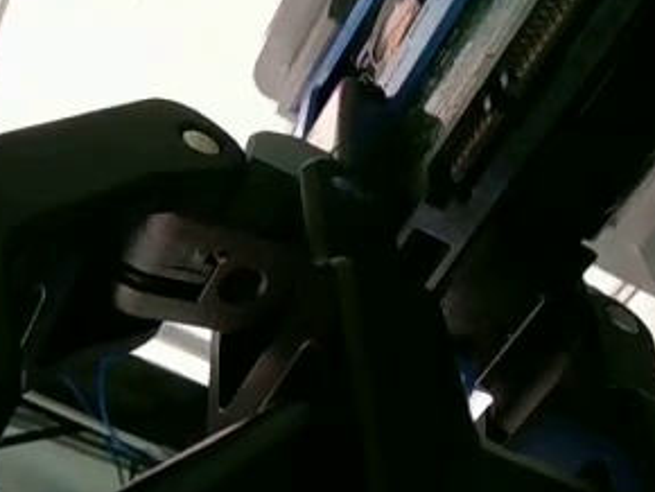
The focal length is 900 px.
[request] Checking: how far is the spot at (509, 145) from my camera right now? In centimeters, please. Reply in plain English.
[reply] The camera sees the spot at (509, 145) at a depth of 11.7cm.
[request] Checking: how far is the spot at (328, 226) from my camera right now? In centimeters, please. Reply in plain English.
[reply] The camera sees the spot at (328, 226) at a depth of 10.7cm.
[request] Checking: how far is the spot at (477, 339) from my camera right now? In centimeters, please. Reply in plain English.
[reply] The camera sees the spot at (477, 339) at a depth of 13.0cm.
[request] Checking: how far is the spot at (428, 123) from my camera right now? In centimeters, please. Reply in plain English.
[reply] The camera sees the spot at (428, 123) at a depth of 13.5cm.
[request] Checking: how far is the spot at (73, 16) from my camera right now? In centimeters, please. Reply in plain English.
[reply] The camera sees the spot at (73, 16) at a depth of 29.2cm.
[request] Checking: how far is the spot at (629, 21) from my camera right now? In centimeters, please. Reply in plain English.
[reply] The camera sees the spot at (629, 21) at a depth of 10.4cm.
